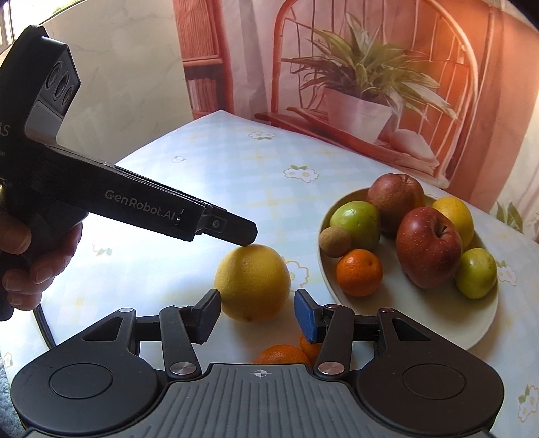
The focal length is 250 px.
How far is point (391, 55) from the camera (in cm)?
29.4
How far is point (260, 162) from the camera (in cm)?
35.3
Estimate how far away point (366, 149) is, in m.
0.444
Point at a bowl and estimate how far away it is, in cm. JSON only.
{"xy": [463, 320], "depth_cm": 16.1}
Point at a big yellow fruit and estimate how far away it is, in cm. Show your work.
Pixel: (251, 282)
Opposite edges: (244, 247), (260, 320)
Span in the image = √((260 − 244)² + (320 − 247)²) = 75 px
Actual span ≈ 4.6 cm
Depth = focal length × actual span ÷ span in the image = 250 × 4.6 ÷ 75 = 15.3 cm
